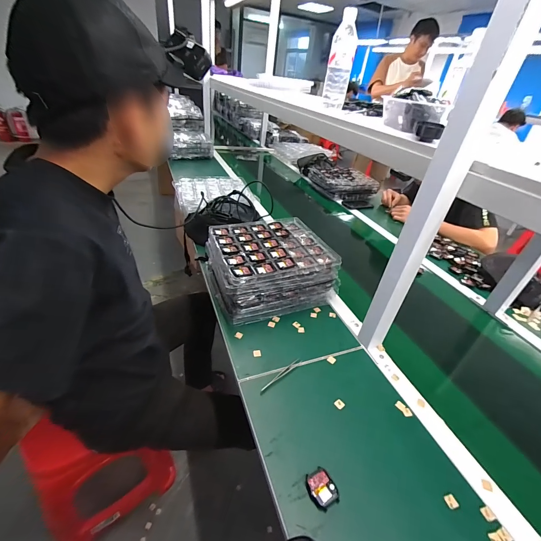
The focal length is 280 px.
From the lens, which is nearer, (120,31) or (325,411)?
(120,31)

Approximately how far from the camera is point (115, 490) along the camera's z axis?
0.81 meters

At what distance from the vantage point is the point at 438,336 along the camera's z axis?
0.86 metres

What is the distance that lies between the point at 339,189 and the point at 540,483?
3.982ft

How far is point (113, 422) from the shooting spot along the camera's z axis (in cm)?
67.0

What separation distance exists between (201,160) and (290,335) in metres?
1.46

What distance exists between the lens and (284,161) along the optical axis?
1.91 m

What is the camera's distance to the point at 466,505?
1.392ft

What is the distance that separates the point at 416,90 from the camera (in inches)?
23.44

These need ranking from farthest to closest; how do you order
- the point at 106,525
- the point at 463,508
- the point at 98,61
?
the point at 106,525, the point at 463,508, the point at 98,61

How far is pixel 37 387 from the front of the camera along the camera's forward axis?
41.7 cm

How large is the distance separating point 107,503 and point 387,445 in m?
0.82

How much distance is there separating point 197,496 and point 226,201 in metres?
1.04

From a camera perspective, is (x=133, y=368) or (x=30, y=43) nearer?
(x=30, y=43)

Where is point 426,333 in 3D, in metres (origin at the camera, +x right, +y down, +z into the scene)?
(0.475, 0.192, 0.864)

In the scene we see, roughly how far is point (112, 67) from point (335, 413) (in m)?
0.64

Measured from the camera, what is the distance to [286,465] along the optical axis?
0.45 m

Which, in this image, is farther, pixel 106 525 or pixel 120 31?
pixel 106 525

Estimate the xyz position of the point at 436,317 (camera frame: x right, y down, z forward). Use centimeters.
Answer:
(50.1, 14.3, 85.6)

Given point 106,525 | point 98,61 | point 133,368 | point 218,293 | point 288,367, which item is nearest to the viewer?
point 98,61

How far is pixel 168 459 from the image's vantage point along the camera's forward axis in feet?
3.19

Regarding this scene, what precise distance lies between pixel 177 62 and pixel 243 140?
2.40m

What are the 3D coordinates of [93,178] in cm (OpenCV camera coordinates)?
(-27.5, -14.3, 44.0)
